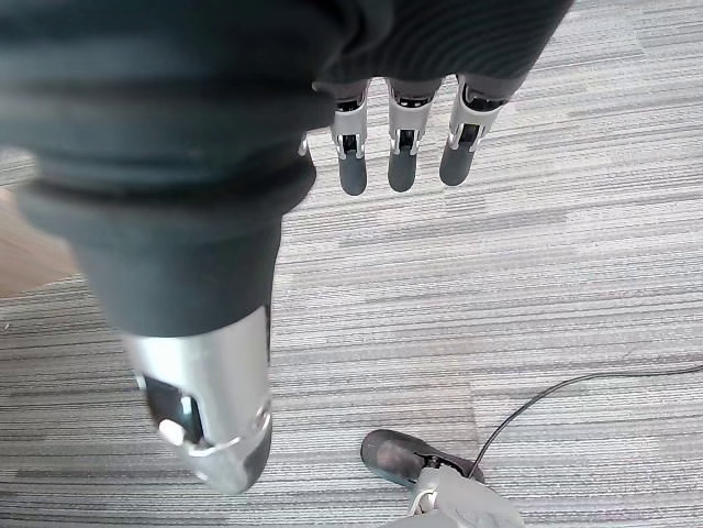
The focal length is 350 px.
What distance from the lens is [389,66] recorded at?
0.259ft

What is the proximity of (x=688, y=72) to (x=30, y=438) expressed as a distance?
1.297 meters

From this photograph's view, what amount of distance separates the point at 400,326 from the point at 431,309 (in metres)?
0.055

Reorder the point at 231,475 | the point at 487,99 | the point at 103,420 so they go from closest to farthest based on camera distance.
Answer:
1. the point at 231,475
2. the point at 487,99
3. the point at 103,420

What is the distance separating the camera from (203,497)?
50.6 centimetres

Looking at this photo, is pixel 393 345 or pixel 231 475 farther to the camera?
pixel 393 345

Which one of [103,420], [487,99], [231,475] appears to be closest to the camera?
[231,475]

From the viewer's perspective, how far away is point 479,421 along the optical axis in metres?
0.488

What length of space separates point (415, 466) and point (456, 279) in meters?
0.279

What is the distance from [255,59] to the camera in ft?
0.149

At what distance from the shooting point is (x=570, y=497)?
0.446 metres

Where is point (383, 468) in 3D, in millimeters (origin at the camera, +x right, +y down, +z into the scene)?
(65, 247, 460)

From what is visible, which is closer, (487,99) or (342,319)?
(487,99)

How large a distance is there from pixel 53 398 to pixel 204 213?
0.733 metres

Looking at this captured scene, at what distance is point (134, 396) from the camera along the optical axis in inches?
22.18

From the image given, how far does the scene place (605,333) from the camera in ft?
1.630

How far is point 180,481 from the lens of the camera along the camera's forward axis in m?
0.516

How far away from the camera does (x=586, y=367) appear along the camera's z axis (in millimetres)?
488

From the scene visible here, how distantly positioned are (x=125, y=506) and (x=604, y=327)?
0.746m

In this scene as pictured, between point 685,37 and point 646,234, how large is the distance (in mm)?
443

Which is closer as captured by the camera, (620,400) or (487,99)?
(487,99)

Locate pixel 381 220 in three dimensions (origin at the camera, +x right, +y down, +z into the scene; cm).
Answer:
(8.3, -10.7, 61.7)

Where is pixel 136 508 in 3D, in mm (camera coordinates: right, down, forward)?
(-291, 334, 509)
